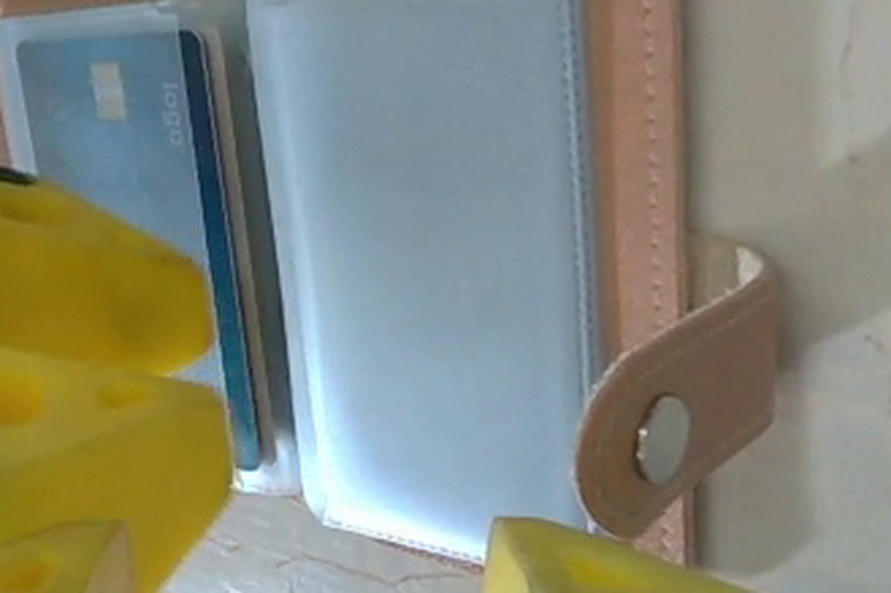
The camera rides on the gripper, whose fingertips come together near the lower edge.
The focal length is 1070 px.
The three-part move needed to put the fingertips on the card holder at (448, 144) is 1 in right, 0 in up and 3 in forward.
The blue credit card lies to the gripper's left.
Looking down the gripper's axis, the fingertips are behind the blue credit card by 5 in.
